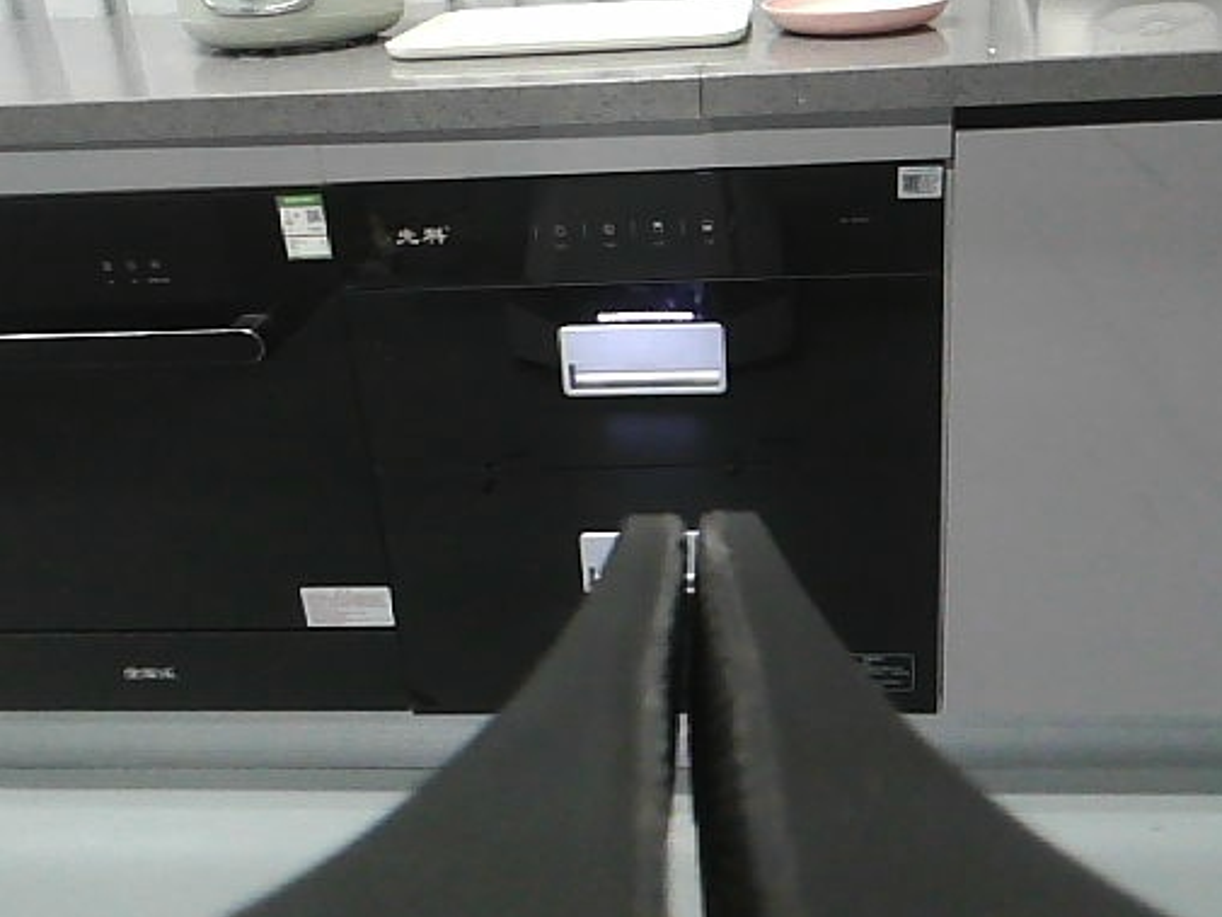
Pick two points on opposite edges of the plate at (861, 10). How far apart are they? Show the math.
Real span ≈ 18.8 cm
Endpoints: (765, 10), (940, 10)
Apparent span = 940 - 765 = 175 px
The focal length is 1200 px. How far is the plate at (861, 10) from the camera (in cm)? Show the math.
Depth = focal length × real span / apparent span = 1200 × 18.8 / 175 = 128.9 cm
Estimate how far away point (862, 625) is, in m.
1.300
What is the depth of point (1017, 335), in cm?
115.4
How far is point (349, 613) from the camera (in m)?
1.339
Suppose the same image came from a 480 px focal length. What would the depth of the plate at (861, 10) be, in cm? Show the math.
Depth = focal length × real span / apparent span = 480 × 18.8 / 175 = 51.6 cm
